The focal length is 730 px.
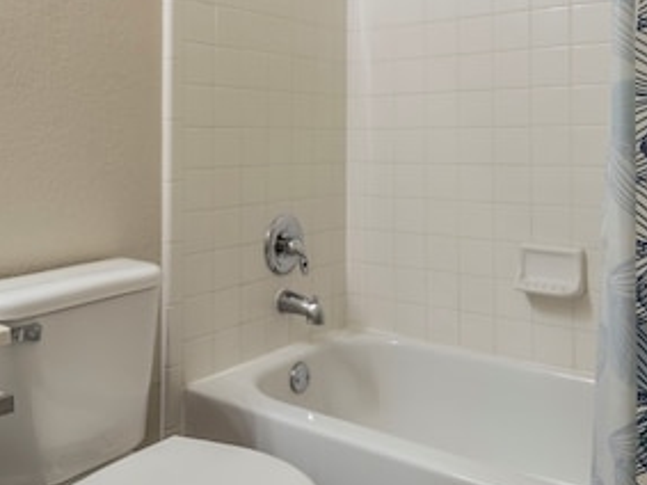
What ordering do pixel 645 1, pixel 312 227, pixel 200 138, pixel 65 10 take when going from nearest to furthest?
pixel 645 1
pixel 65 10
pixel 200 138
pixel 312 227

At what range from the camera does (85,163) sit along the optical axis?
154 cm

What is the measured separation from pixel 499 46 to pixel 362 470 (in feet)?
3.76

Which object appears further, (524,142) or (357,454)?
(524,142)

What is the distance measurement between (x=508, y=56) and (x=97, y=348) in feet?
4.22

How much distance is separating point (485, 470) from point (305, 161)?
3.35 feet

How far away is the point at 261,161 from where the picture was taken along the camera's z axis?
1942 millimetres

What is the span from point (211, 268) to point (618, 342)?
3.34 feet

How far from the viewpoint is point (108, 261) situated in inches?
60.3

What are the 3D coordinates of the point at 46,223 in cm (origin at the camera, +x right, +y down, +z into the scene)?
(-57, -4, 147)

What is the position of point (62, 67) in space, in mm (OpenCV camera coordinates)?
(-545, -366, 1466)

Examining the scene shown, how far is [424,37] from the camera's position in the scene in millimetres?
2073

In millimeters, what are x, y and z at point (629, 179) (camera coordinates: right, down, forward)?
(447, -95, 1084)

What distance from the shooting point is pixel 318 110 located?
214cm

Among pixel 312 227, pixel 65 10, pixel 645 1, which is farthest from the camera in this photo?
pixel 312 227

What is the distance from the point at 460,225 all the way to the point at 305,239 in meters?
0.44

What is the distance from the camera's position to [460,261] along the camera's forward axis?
2.09 m

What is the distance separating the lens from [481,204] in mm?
2033

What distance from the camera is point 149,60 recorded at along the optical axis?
1.65m

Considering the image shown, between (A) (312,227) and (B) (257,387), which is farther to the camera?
(A) (312,227)

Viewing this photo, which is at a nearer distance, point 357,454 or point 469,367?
point 357,454

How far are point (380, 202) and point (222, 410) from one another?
0.83 meters

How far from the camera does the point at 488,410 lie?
202 centimetres
